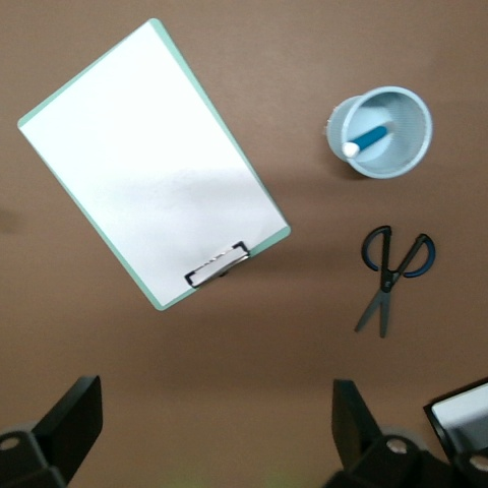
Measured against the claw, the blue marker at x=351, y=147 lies right.
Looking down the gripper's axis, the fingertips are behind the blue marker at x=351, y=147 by 9.1 inches.
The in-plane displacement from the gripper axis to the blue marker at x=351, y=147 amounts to 4.5 inches right and 5.1 inches up.
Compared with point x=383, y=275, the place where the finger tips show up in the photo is lower.
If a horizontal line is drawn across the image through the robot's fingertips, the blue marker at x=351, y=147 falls above it.
